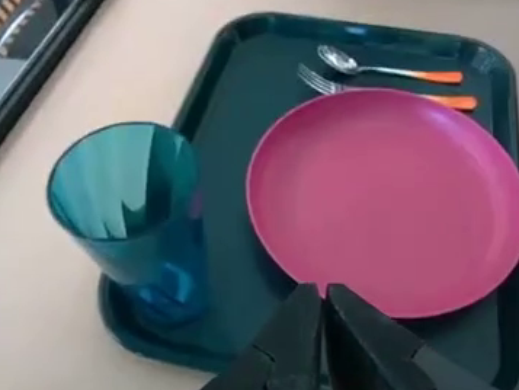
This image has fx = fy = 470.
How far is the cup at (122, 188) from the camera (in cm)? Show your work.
Physical span: about 13.8 cm
Edges: (117, 124), (132, 304)
Apparent span = sqrt((132 - 117)^2 + (304 - 124)^2) = 181 px
Distance from the camera = focal length * physical span / apparent span = 470 * 13.8 / 181 = 35.8 cm
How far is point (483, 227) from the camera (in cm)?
44.8
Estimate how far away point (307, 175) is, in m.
0.492
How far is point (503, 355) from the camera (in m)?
0.399
